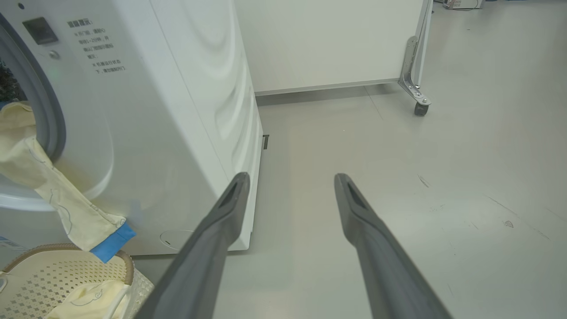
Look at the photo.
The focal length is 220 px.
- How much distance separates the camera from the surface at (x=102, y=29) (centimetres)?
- Around 16.7cm
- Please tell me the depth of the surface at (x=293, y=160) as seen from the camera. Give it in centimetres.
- Around 67.7cm
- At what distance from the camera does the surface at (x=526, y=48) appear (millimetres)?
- Around 1129mm
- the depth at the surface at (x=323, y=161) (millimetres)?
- Around 662mm
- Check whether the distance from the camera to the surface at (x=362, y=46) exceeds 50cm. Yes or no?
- Yes
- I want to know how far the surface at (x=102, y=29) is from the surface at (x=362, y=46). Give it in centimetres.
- Around 78.9cm
